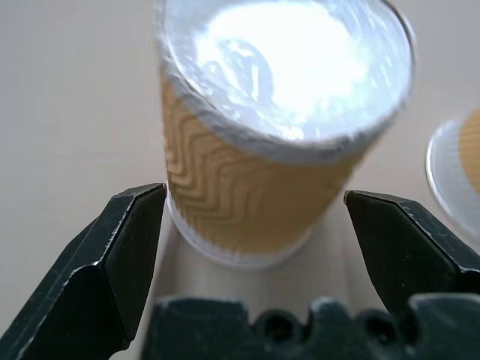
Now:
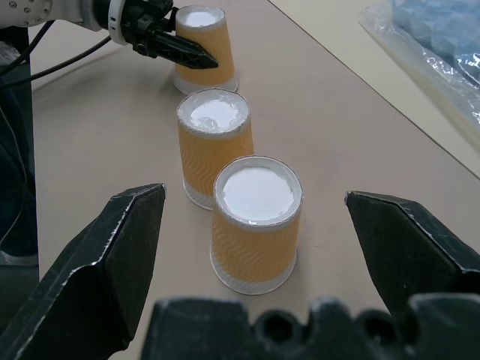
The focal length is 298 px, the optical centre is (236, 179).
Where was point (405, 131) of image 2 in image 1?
out of view
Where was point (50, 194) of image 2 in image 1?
out of view
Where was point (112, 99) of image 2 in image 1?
out of view
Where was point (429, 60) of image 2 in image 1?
out of view
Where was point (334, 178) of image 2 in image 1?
out of view
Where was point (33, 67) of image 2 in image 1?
out of view
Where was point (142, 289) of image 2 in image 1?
on the gripper
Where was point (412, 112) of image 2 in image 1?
out of view
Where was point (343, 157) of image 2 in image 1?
out of view
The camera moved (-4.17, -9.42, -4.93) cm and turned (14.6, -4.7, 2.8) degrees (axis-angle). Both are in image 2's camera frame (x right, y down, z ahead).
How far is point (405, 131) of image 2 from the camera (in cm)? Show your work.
In image 1: out of view, so can't triangulate
Depth ≈ 32.6 cm
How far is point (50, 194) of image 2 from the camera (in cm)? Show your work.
In image 1: out of view, so can't triangulate
Depth ≈ 26.9 cm
